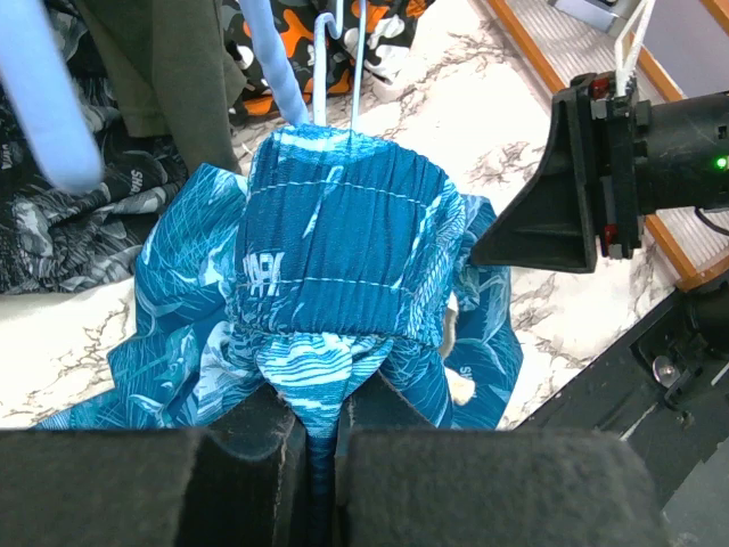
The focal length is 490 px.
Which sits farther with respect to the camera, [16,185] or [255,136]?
[255,136]

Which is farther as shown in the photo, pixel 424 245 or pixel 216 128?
pixel 216 128

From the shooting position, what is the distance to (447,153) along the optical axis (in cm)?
47.5

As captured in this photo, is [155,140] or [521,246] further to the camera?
[155,140]

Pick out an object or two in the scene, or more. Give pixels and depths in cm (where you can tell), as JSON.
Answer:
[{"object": "shorts", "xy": [344, 262], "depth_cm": 9.5}, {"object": "light-blue hanger", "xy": [359, 80]}]

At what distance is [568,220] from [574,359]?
0.630 feet

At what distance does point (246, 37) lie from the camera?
0.37 m

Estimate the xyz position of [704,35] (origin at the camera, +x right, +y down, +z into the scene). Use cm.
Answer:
(37.7, -26.3, 54.6)

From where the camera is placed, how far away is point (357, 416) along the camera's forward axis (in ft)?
0.27

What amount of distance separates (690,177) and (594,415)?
24.0 cm

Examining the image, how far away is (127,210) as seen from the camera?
31.6 cm

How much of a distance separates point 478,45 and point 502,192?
191 millimetres

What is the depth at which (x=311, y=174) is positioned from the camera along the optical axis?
9.7 cm

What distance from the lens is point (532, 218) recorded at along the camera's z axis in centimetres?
29.7

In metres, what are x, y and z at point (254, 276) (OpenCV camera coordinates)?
(-0.022, 0.001, 0.097)

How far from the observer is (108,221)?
1.061ft

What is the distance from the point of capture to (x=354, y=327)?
94mm

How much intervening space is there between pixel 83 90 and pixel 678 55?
63.0 cm
